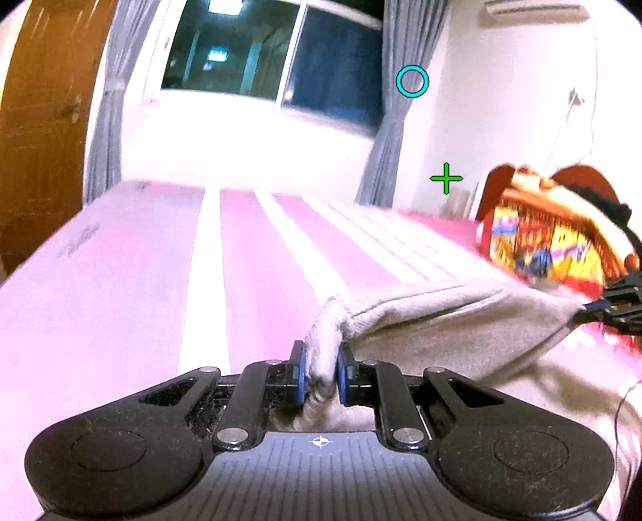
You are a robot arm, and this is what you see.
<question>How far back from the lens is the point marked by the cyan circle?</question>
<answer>6.1 ft</answer>
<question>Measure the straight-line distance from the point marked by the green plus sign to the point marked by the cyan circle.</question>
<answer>2.7 ft</answer>
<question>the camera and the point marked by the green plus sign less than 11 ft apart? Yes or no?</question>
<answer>yes</answer>
